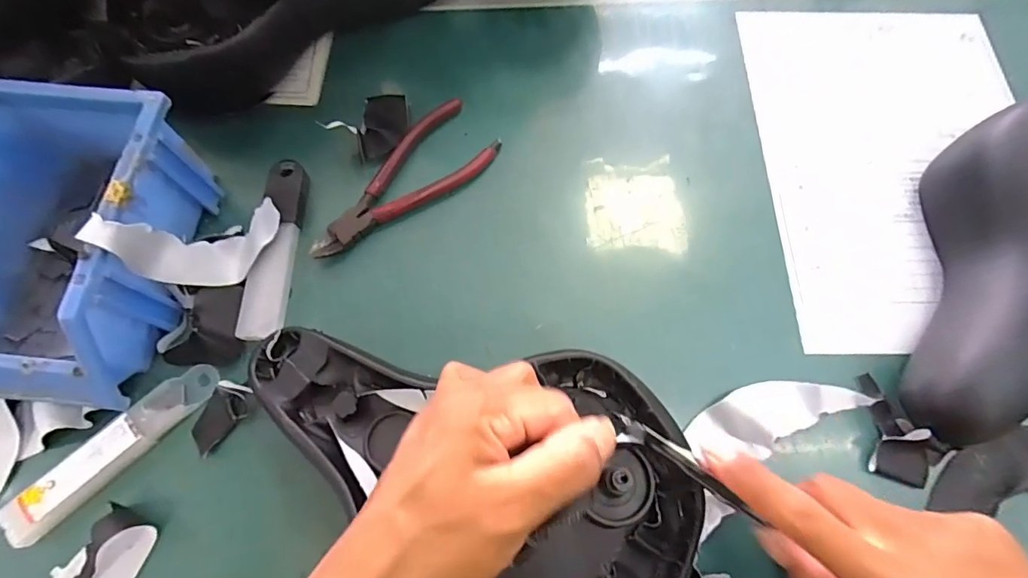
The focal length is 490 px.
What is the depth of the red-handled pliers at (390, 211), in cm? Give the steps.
Edge pixels: (311, 255), (500, 143)
Physical size parallel to the image plane ≈ 15.8 cm
Size in the image = √((500 − 311)² + (255 − 143)²) = 220 px
Depth = focal length × physical size / size in the image = 490 × 15.8 / 220 = 35.2 cm
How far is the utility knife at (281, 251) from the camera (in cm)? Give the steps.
Edge pixels: (291, 160), (255, 341)
Physical size parallel to the image plane ≈ 12.5 cm
Size in the image = √((291 − 255)² + (341 − 160)²) = 185 px
Depth = focal length × physical size / size in the image = 490 × 12.5 / 185 = 33.1 cm
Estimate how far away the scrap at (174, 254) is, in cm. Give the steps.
Edge pixels: (75, 236), (280, 218)
Physical size parallel to the image plane ≈ 12.6 cm
Size in the image = √((280 − 75)² + (236 − 218)²) = 206 px
Depth = focal length × physical size / size in the image = 490 × 12.6 / 206 = 30.0 cm
